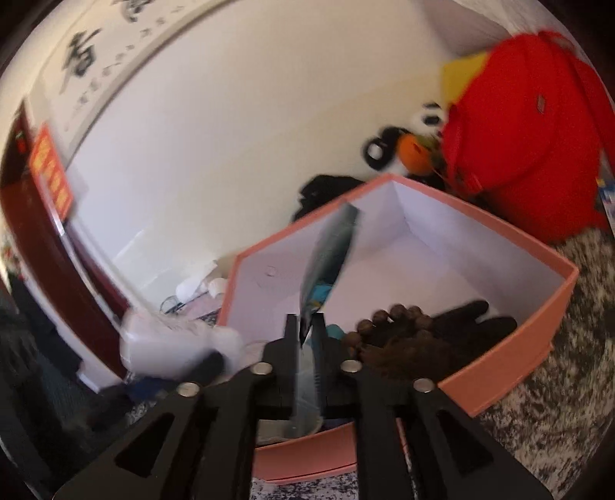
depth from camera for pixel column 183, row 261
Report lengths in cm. 77.1 cm.
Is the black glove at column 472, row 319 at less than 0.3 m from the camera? Yes.
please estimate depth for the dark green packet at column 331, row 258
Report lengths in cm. 10.3 cm.
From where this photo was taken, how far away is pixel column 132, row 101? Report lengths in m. 0.481 m.
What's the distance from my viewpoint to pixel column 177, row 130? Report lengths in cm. 55.2 cm.
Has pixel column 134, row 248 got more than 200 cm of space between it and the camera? No.
